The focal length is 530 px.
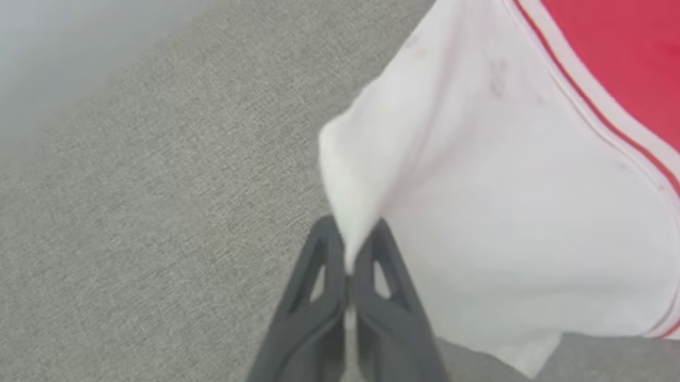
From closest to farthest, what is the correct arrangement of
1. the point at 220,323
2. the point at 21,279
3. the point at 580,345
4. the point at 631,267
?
the point at 631,267 < the point at 580,345 < the point at 220,323 < the point at 21,279

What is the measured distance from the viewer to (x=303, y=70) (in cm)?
28.3

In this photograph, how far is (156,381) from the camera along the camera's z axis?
0.238 m

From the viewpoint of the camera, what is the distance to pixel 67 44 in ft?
1.477

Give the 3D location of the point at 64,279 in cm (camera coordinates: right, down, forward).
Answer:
(-13.9, 4.5, 27.2)

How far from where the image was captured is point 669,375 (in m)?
0.191

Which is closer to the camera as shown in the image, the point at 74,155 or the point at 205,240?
the point at 205,240

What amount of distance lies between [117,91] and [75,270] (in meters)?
0.111

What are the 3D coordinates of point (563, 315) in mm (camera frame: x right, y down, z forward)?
(70, 39, 159)

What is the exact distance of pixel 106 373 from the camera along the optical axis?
0.245 metres

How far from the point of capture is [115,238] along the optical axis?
0.273 metres

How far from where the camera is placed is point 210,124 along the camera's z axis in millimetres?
286

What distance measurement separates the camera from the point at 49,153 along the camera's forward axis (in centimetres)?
31.3

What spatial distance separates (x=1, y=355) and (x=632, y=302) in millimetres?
283

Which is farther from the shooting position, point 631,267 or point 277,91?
point 277,91

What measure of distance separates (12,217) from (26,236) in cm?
1.9

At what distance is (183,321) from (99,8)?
31.4 centimetres

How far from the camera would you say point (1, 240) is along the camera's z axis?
0.295 meters

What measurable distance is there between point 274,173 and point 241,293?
0.198ft

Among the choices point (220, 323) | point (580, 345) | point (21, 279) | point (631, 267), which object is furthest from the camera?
point (21, 279)

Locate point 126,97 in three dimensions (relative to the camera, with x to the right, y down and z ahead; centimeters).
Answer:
(-12.5, -5.5, 31.6)

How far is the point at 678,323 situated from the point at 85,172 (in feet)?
0.951

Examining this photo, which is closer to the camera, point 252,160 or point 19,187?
point 252,160
